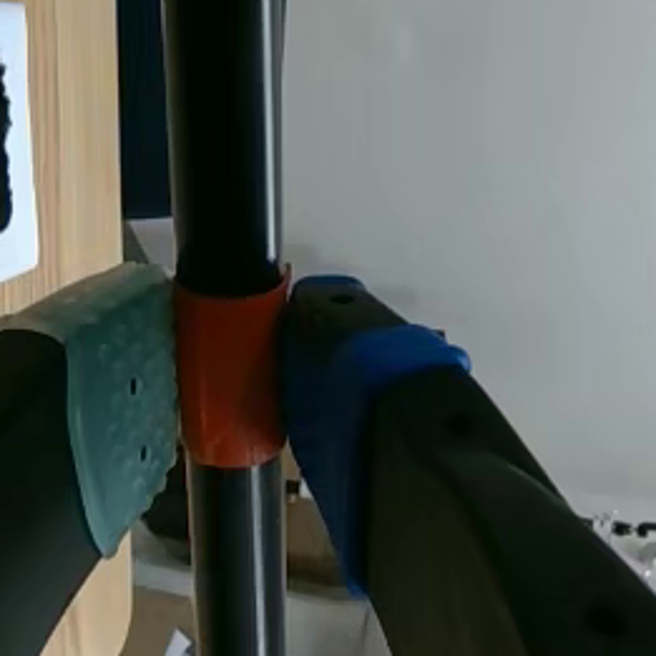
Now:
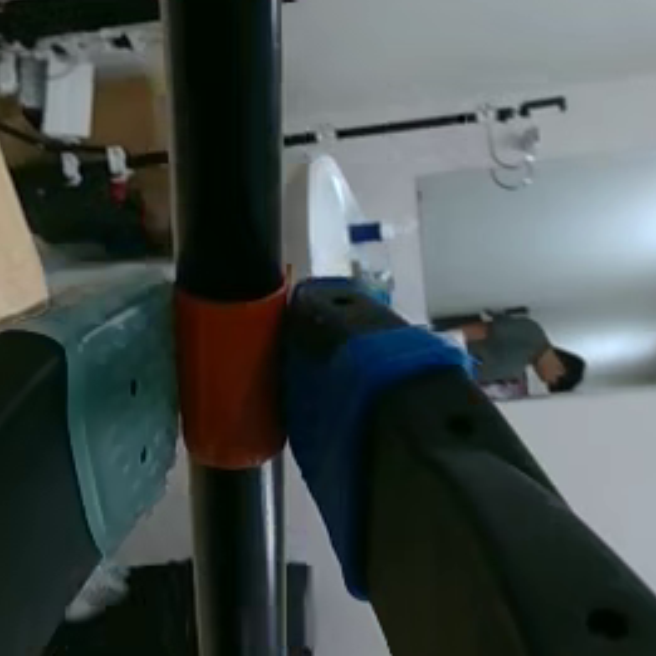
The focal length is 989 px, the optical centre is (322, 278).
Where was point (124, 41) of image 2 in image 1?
hidden
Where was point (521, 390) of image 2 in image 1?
out of view
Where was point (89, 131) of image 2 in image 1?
hidden
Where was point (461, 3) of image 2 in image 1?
[602, 407]
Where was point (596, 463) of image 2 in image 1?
out of view
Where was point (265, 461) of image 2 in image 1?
on the gripper
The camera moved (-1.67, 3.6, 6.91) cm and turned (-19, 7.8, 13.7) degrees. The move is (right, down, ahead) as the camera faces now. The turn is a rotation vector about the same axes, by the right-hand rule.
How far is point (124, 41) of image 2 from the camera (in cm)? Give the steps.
In image 1: hidden, so can't triangulate
Estimated depth ≈ 207.2 cm
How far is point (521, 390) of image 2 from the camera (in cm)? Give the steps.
In image 1: out of view, so can't triangulate
Estimated depth ≈ 252.1 cm
